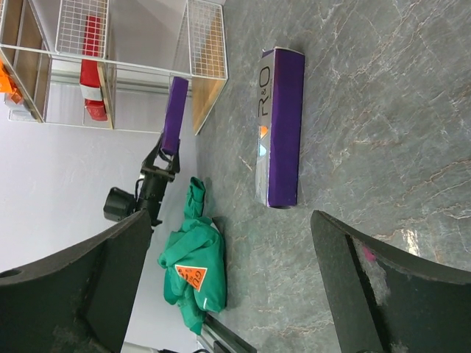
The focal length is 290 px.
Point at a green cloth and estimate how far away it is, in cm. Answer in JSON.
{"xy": [193, 251], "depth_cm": 61.2}
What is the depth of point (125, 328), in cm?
11.5
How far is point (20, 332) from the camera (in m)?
0.060
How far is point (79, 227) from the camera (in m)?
0.801
